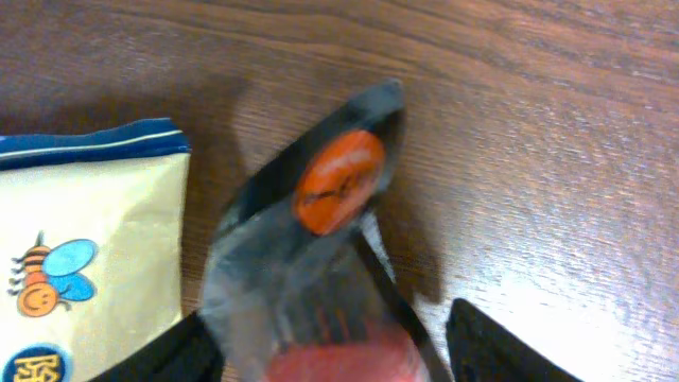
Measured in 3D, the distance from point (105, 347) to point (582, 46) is 5.4in.
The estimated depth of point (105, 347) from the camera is 3.2in.
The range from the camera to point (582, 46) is 3.4in.
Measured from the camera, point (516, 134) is 3.6in away.
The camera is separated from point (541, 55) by 3.4in.
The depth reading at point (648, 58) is 3.3in.
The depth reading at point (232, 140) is 3.9in.
